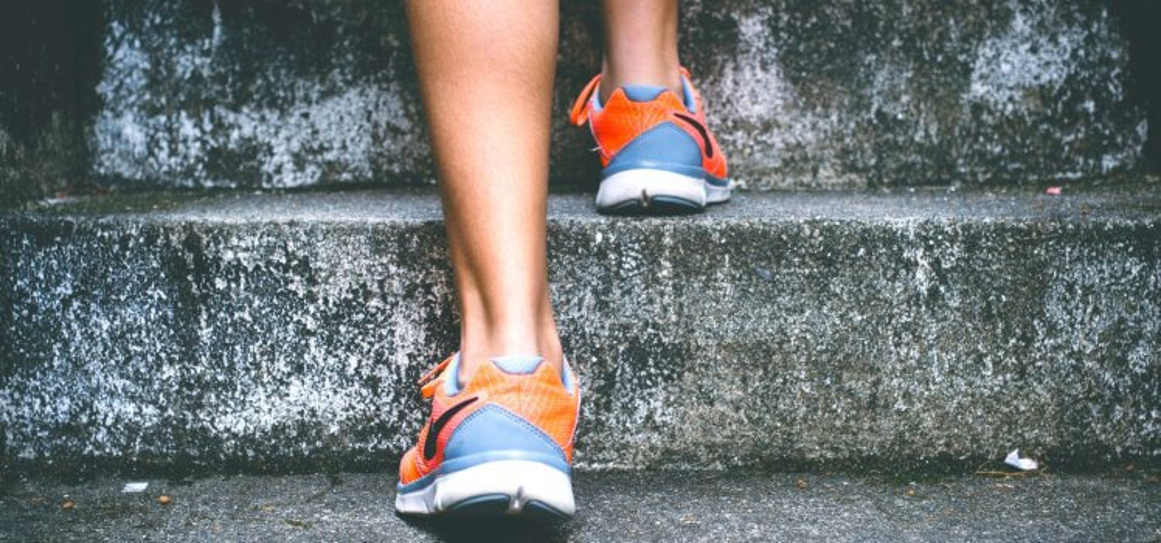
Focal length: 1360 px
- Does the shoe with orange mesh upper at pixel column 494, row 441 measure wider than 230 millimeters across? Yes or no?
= no
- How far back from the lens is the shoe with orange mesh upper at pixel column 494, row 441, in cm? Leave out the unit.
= 68.2
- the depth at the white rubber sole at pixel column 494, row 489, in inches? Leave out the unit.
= 26.3
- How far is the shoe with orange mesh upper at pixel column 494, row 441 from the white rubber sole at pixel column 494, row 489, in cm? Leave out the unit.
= 2.6
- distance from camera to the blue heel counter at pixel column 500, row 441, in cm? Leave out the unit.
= 68.2
